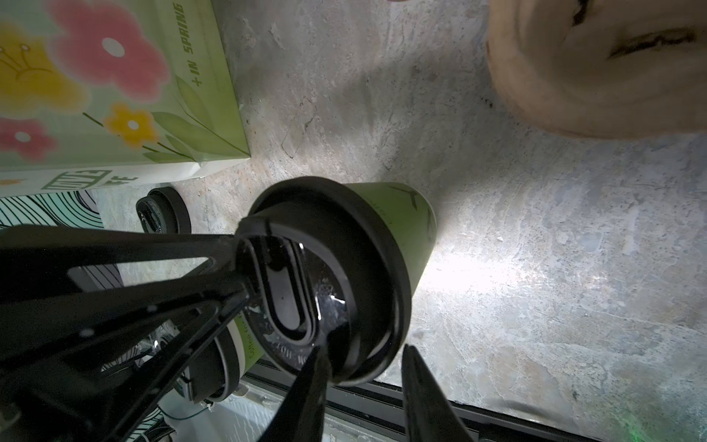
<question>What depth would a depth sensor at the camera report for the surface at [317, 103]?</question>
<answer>22 centimeters</answer>
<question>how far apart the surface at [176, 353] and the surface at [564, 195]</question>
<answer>21 centimeters</answer>
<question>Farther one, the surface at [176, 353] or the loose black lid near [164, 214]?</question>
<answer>the loose black lid near [164, 214]</answer>
